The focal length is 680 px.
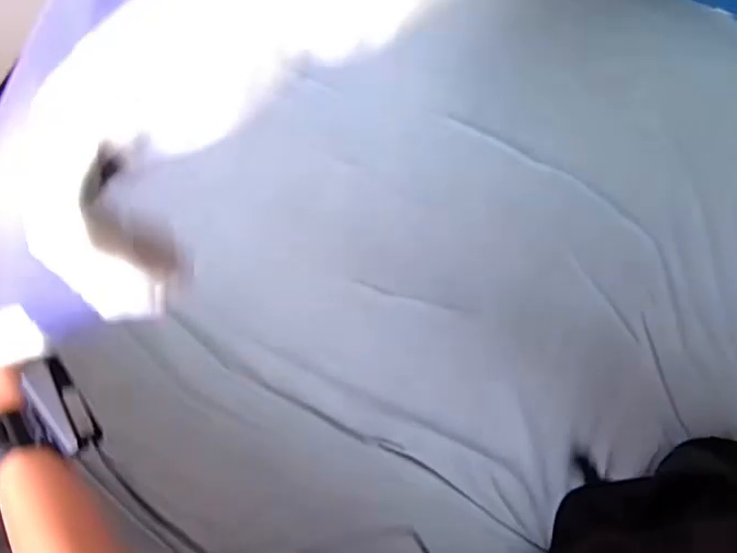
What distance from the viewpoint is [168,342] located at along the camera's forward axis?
1150 mm

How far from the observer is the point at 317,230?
113.5 cm

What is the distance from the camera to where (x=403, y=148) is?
1.121 m

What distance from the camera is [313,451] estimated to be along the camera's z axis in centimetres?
99.6

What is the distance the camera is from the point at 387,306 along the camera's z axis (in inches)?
42.35

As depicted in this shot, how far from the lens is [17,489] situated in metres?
0.395

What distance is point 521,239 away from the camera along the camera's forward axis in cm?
104.1

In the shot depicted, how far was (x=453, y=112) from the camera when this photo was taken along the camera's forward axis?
1109 mm

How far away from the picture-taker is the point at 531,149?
1065 mm
